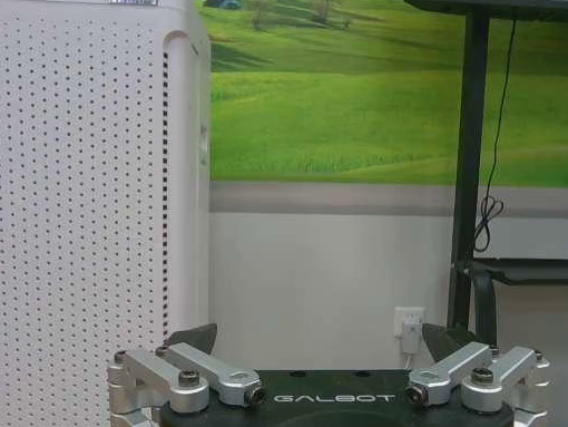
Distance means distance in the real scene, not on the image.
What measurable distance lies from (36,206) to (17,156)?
76 mm

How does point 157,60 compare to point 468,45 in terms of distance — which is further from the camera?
point 468,45

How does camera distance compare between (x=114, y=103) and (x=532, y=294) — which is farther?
(x=532, y=294)

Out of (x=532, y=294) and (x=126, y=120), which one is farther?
(x=532, y=294)

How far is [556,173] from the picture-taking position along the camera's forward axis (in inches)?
45.78

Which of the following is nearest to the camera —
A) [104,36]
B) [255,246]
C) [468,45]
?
[104,36]

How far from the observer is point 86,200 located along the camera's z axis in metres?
0.650

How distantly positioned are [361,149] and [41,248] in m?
0.789

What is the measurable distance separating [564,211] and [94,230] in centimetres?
116.7

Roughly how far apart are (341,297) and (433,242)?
29.2 centimetres

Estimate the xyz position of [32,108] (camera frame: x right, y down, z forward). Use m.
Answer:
(-0.359, -0.149, 0.640)

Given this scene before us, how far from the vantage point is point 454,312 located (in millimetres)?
1056

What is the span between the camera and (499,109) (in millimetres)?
1153

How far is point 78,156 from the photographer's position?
2.119ft

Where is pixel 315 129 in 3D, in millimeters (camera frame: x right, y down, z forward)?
(84, -218, 1159)

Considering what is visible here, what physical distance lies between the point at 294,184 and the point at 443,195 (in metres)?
0.403

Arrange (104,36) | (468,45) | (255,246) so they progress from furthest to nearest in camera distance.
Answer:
(255,246) → (468,45) → (104,36)

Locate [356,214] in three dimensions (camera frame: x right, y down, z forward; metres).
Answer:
(0.196, 0.003, 1.173)

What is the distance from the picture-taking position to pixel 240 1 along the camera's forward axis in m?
1.139

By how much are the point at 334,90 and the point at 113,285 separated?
0.759 m

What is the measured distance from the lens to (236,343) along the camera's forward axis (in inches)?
47.07

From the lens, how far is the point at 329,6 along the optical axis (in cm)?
113.9

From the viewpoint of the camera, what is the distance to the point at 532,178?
45.82 inches
